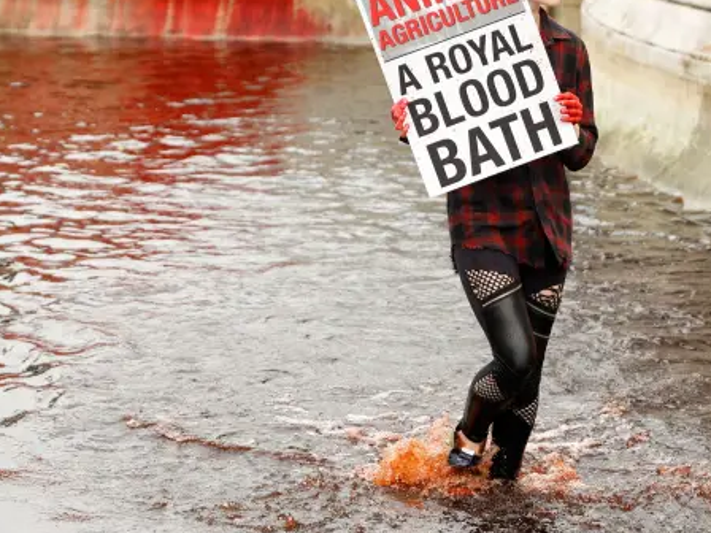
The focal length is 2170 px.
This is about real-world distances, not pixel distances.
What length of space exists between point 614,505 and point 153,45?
555 inches

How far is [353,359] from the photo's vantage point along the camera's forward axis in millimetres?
8533

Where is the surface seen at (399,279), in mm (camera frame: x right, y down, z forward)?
(203, 63, 10070)

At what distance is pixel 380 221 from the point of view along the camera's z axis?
11573 mm

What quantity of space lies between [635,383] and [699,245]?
2841mm

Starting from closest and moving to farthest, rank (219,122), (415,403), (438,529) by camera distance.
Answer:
1. (438,529)
2. (415,403)
3. (219,122)

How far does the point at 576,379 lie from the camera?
8207 millimetres

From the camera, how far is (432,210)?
1195 centimetres

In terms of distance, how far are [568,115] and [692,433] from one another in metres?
1.39

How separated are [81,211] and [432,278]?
2.48 meters

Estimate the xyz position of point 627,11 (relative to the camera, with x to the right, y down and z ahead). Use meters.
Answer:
(1.72, -1.61, 13.60)

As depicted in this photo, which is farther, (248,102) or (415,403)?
(248,102)

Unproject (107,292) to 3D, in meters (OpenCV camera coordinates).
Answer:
(-1.11, 0.12, 9.78)

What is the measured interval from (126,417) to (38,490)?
0.91 meters

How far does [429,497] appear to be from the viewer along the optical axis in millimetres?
6663

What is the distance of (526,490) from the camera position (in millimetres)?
6731

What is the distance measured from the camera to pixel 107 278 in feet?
33.1

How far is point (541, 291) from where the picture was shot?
6.69m

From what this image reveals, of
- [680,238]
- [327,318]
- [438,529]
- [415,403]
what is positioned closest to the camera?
[438,529]

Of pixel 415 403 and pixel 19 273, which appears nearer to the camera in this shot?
pixel 415 403

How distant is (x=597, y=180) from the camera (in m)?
13.1

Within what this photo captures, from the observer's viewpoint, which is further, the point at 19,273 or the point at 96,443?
the point at 19,273

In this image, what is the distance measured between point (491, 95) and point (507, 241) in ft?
1.50
